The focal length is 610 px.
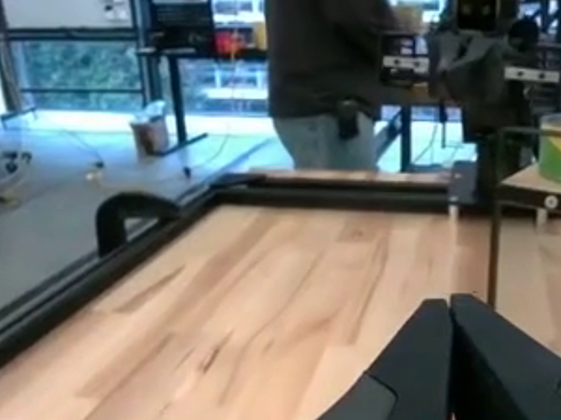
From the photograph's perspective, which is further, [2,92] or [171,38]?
[2,92]

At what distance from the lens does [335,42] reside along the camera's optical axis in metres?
1.478

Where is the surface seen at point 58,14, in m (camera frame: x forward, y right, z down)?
(4.727, -1.566, -1.419)

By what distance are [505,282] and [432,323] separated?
489mm

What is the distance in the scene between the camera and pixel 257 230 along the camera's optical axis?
714 millimetres

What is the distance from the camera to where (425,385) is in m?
0.069

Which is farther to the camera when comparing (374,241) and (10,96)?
(10,96)

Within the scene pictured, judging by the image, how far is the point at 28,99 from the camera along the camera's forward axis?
4990 millimetres

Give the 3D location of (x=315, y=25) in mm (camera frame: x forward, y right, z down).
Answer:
(1470, 88, -445)

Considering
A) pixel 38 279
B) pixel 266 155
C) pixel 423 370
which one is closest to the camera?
pixel 423 370

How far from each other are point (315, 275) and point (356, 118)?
102.0cm

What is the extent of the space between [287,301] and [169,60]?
4.007m

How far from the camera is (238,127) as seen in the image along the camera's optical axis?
4599mm

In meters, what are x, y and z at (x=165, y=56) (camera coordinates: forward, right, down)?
(4.192, -0.732, -1.009)

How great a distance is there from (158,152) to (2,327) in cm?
399.5

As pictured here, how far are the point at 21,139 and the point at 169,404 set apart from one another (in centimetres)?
493.1

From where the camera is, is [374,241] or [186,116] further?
[186,116]

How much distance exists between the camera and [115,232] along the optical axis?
72.9cm

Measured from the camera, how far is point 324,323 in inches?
19.51

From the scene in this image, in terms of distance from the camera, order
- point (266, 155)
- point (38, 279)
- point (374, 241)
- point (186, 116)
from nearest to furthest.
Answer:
point (374, 241), point (38, 279), point (266, 155), point (186, 116)

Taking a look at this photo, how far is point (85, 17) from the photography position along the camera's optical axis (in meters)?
4.698

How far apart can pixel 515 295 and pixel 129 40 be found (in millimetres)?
4535

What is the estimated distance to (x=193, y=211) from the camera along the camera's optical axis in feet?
2.473
